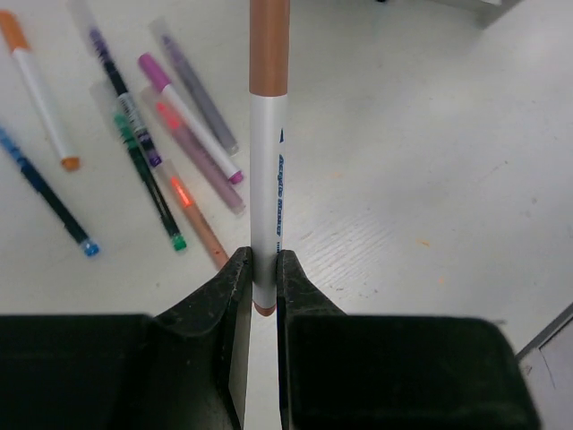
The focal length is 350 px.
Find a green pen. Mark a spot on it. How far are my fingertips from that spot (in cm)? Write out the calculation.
Where the fingertips would meet: pixel (267, 258), depth ~ 14.9 cm
Green pen: pixel (122, 123), depth ~ 26.5 cm
Forward = object depth - fingertip depth = 26.5 - 14.9 = 11.6 cm
Right of the fingertips ~ -11.4 cm
Down from the fingertips ~ -8.9 cm
Distance = sqrt(forward**2 + right**2 + down**2) = sqrt(11.6**2 + (-11.4)**2 + (-8.9)**2) = 18.5 cm
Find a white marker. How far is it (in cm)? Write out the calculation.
Location: (152, 69)
Edges: (141, 57), (239, 181)
Size in the image = sqrt((239 - 141)**2 + (181 - 57)**2) = 158 px
Real size ~ 12.3 cm
Distance from the camera = focal length * real size / size in the image = 350 * 12.3 / 158 = 27.2 cm
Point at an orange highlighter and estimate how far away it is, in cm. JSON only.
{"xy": [166, 170], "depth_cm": 27.2}
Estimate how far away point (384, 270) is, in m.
0.308
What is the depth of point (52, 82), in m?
0.262
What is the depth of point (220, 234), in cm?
28.1
